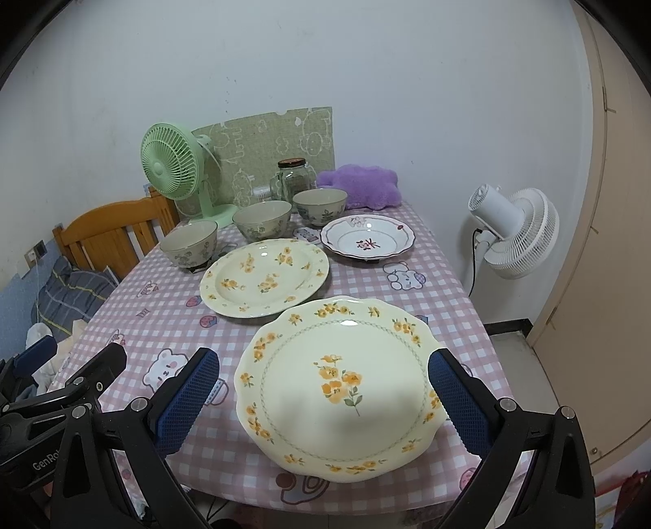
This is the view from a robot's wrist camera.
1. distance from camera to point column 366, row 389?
around 23.7 cm
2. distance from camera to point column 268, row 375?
around 24.9 cm
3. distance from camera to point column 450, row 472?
around 15.3 cm
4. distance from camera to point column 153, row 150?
around 43.1 cm
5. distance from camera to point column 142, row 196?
around 70.8 cm
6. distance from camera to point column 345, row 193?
around 54.7 cm
